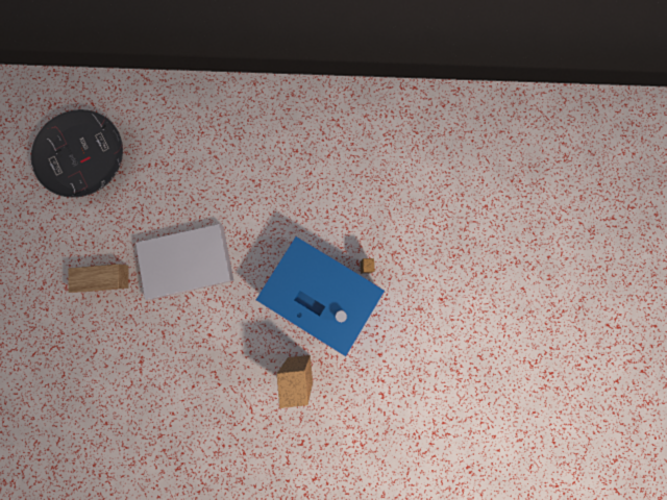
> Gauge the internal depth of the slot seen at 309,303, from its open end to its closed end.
2.5 centimeters
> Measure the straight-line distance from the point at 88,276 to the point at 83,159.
23.0 centimeters
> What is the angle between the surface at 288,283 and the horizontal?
0 degrees
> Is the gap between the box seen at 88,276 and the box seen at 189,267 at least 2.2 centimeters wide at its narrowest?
yes
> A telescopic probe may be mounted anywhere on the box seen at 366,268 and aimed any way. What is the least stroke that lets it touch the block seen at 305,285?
0.9 centimeters
